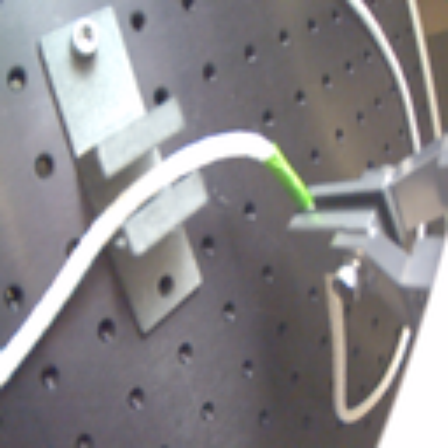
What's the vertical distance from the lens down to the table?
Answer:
12.9 centimetres
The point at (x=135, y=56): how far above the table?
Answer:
0.0 centimetres
